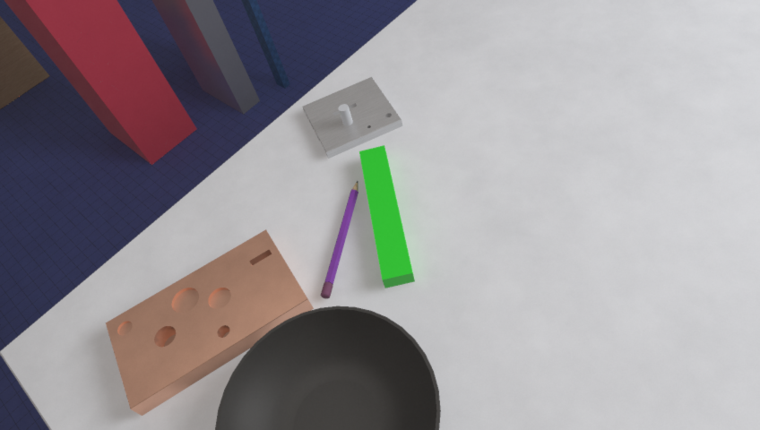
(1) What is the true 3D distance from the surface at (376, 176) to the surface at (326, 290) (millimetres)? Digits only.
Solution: 143
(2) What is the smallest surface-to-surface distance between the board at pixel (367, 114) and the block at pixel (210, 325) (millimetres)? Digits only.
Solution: 124
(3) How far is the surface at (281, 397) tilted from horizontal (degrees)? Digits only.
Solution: 29
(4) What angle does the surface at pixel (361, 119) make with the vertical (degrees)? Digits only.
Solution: 90
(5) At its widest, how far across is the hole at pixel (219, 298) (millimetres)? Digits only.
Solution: 24
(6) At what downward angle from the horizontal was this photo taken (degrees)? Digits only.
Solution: 52
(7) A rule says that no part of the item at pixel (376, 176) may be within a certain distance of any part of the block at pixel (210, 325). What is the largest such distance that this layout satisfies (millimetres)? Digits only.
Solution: 73
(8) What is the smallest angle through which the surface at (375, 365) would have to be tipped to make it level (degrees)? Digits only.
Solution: 31
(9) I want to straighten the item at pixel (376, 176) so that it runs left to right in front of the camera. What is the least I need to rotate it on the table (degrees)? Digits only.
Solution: 81
